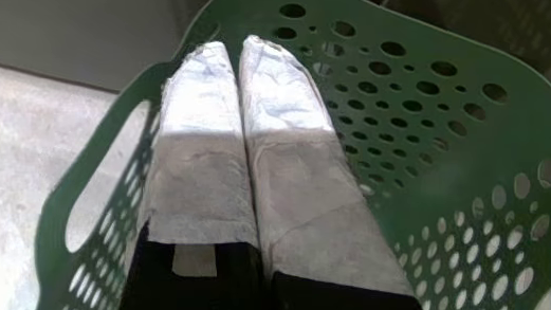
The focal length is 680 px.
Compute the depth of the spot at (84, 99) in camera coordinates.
74.9 centimeters

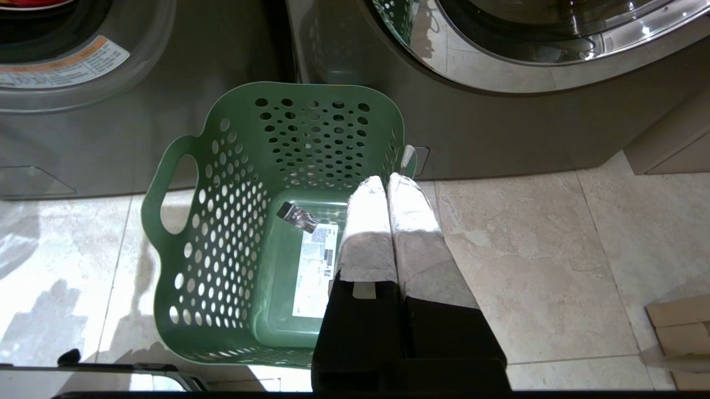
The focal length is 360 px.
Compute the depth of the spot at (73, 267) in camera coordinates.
71.7 centimeters

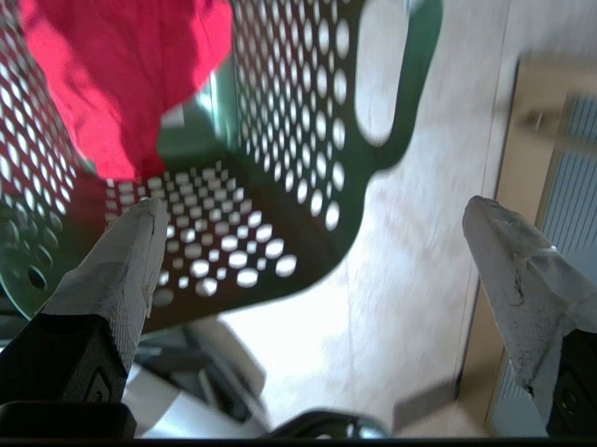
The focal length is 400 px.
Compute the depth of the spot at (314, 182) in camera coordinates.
40.8 centimeters

